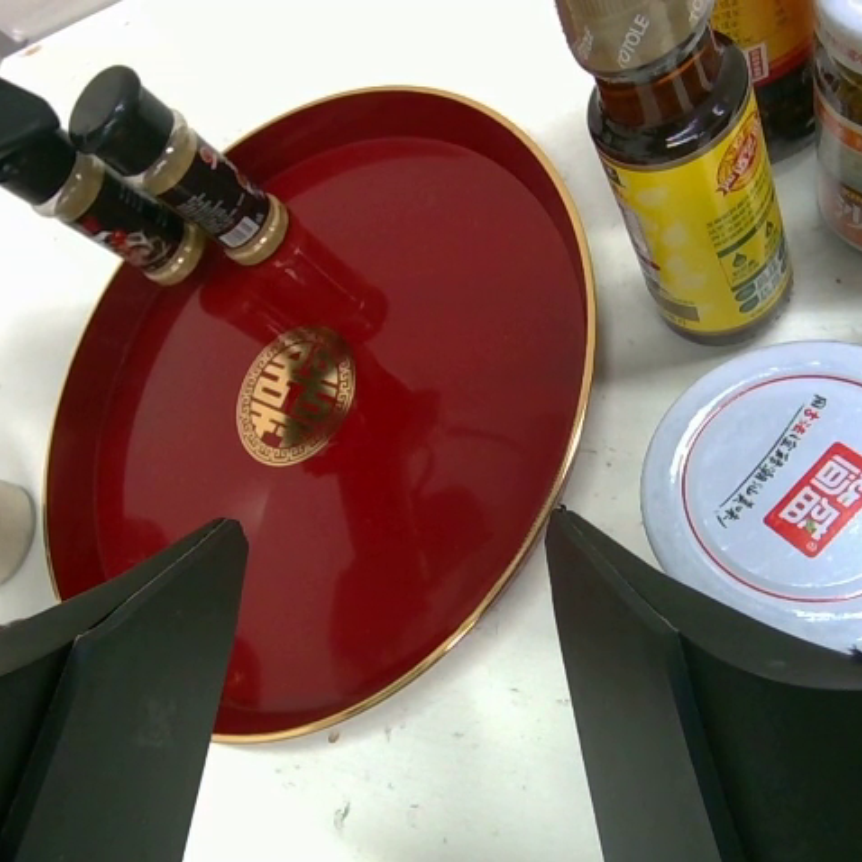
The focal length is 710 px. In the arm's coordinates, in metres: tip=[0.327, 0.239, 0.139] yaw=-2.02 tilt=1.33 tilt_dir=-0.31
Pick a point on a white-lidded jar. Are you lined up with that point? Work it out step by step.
White-lidded jar: pixel (817, 487)
Where the gripper would land if it went straight down: (573, 611)
Error right in the picture ~ 0.078 m
Error up in the picture ~ 0.001 m
Picture right, in the arm's axes = (cos(yaw), sin(yaw)) = (cos(-2.02), sin(-2.02)) = (-0.434, -0.901)
Picture up, in the arm's axes = (-sin(yaw), cos(yaw)) = (0.901, -0.434)
Move = error right * picture right + error up * picture up = 0.078 * (-0.434, -0.901) + 0.001 * (0.901, -0.434) = (-0.033, -0.071) m
New position = tip + move = (0.327, 0.239) + (-0.033, -0.071) = (0.294, 0.168) m
Distance to move = sqrt((-0.033)**2 + (-0.071)**2) = 0.078 m
Lined up (within 0.02 m)? 0.078 >= 0.02, so no
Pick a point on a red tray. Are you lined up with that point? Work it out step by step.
Red tray: pixel (421, 305)
Where the gripper would land if it went straight down: (573, 611)
Error right in the picture ~ -0.053 m
Error up in the picture ~ 0.137 m
Picture right, in the arm's axes = (cos(yaw), sin(yaw)) = (cos(-2.02), sin(-2.02)) = (-0.434, -0.901)
Picture up, in the arm's axes = (-sin(yaw), cos(yaw)) = (0.901, -0.434)
Move = error right * picture right + error up * picture up = -0.053 * (-0.434, -0.901) + 0.137 * (0.901, -0.434) = (0.146, -0.012) m
New position = tip + move = (0.327, 0.239) + (0.146, -0.012) = (0.473, 0.227) m
Distance to move = sqrt(0.146**2 + (-0.012)**2) = 0.146 m
Lined up (within 0.02 m)? 0.146 >= 0.02, so no
